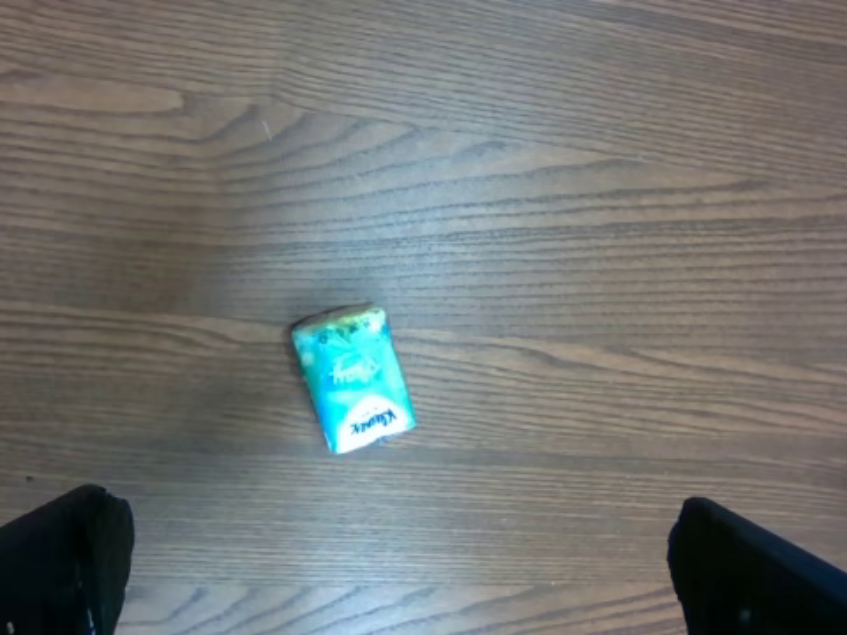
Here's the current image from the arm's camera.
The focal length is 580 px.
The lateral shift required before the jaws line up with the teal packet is 28 mm to the left.
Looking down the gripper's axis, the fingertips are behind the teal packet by 202 mm.
